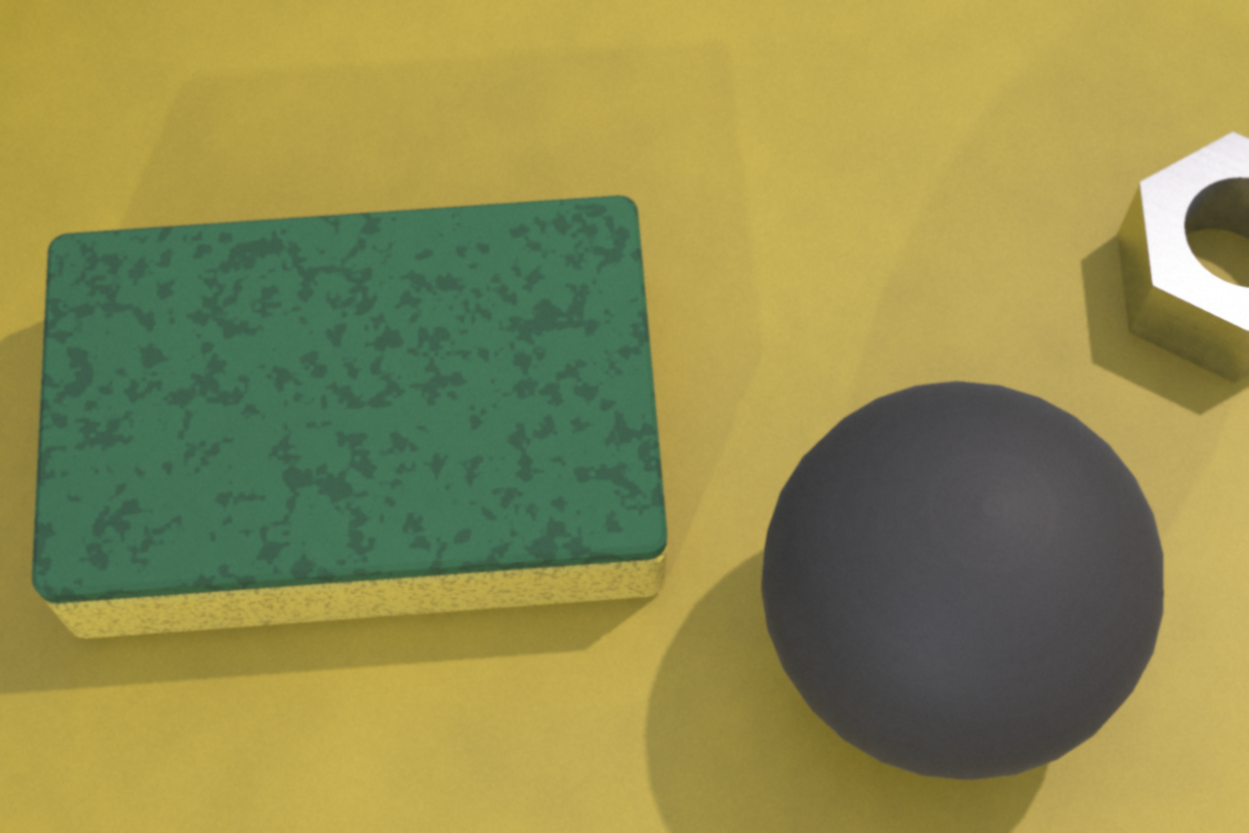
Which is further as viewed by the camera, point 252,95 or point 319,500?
point 252,95

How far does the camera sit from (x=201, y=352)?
0.357 m

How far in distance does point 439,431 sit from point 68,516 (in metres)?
0.066

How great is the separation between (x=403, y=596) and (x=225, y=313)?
2.42 inches

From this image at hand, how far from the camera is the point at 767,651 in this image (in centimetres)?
36.1

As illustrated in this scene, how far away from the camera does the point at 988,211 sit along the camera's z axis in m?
0.399

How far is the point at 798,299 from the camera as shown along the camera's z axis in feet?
1.282

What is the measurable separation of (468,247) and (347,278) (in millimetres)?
23

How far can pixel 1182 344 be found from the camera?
1.250 ft

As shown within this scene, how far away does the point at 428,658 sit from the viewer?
0.361 metres

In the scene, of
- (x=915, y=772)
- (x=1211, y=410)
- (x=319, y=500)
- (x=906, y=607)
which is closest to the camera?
(x=906, y=607)

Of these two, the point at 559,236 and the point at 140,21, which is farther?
the point at 140,21

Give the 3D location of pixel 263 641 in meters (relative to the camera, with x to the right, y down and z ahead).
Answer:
(-0.066, 0.041, 0.363)

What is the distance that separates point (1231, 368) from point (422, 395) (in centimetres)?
15.5

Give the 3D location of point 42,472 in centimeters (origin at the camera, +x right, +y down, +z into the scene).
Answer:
(-10.3, 1.0, 34.7)

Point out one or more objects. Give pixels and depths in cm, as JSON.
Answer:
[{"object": "sponge", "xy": [347, 417], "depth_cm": 35.1}]

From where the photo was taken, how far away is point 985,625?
0.299 meters

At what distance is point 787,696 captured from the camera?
0.358 metres
